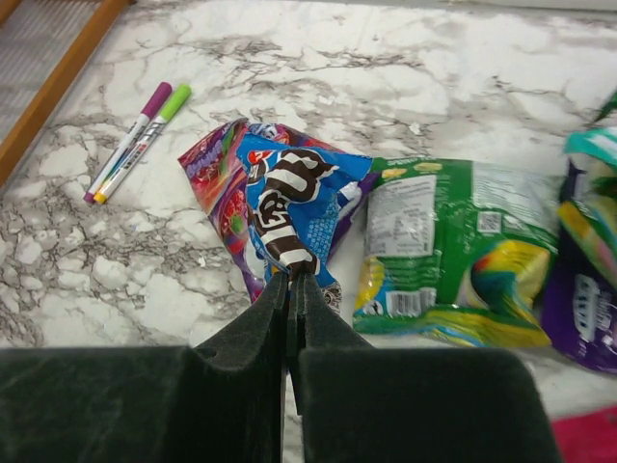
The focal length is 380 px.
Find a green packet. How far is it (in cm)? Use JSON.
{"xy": [461, 243], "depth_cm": 22.2}
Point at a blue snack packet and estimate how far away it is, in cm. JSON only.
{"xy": [294, 183], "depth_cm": 15.4}
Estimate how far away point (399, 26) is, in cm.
36.5
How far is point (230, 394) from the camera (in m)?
0.042
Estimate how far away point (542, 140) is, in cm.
28.7
